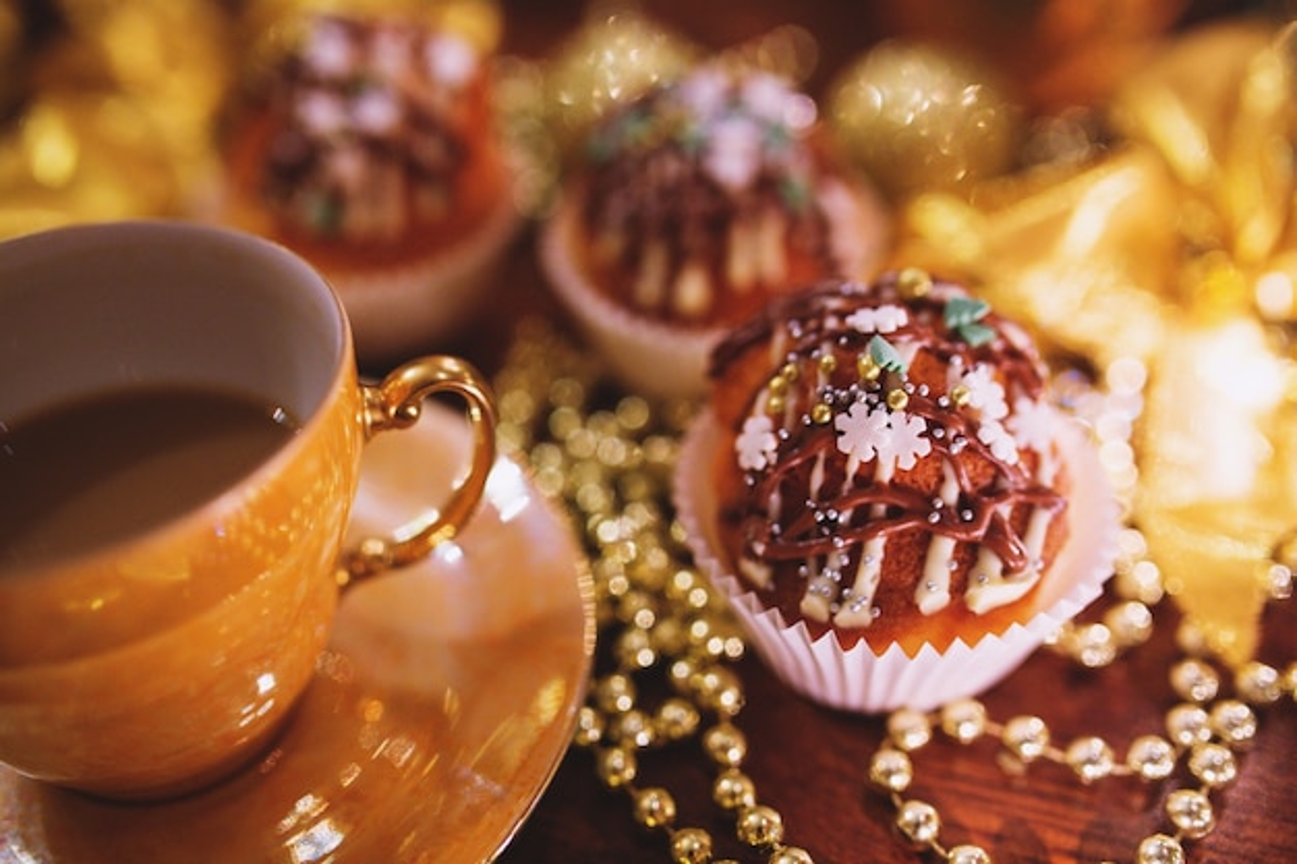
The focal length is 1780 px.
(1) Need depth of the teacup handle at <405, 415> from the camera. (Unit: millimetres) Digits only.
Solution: 275
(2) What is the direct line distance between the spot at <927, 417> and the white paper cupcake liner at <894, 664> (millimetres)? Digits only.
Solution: 40
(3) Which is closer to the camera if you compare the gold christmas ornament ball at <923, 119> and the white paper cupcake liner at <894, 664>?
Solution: white paper cupcake liner
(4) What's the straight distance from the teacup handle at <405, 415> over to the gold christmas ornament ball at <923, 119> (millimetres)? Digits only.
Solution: 165
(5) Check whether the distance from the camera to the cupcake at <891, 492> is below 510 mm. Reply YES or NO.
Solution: YES
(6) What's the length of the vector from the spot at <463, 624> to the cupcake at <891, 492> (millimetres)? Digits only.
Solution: 75
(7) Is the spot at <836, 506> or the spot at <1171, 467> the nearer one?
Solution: spot at <836, 506>
